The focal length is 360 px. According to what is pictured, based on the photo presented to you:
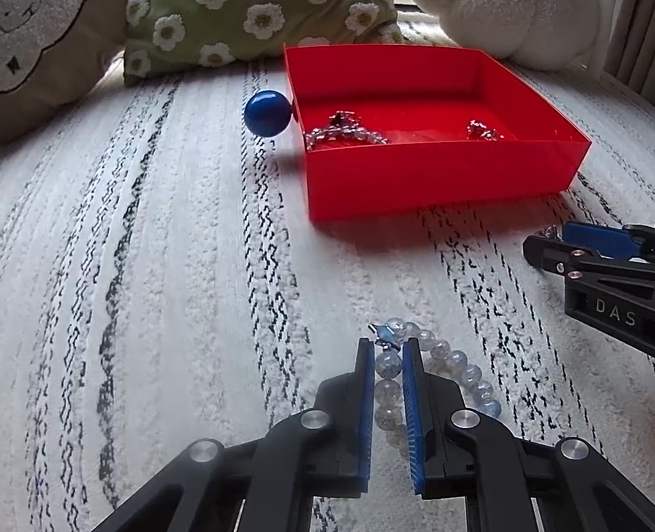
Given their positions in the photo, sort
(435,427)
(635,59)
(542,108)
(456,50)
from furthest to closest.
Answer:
(635,59) > (456,50) > (542,108) > (435,427)

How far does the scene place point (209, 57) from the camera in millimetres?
363

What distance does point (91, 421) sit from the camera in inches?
5.57

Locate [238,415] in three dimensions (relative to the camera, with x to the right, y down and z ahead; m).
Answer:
(-0.041, 0.066, 0.148)

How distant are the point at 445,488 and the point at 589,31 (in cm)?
62.1

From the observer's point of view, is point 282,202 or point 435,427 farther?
point 282,202

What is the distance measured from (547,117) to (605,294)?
196 millimetres

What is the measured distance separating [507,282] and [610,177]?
0.663ft

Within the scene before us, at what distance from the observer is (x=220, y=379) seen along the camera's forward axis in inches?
6.24

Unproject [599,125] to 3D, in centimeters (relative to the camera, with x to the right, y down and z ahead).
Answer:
(32.7, -17.5, 32.4)

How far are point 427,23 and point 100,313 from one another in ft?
2.174

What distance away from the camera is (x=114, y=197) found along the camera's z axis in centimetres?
24.2

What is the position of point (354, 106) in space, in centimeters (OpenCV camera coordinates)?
(2.1, -14.7, 30.8)

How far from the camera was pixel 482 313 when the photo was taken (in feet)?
0.578

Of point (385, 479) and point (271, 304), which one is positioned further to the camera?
point (271, 304)

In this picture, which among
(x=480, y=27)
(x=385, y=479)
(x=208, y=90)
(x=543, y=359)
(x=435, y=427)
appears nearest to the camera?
(x=435, y=427)

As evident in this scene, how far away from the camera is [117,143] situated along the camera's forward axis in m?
0.293

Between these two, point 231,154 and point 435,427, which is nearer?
point 435,427

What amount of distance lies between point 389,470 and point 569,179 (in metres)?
0.234

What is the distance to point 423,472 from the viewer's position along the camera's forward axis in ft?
0.200

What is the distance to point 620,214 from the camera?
22.5cm

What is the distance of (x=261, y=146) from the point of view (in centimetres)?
27.2
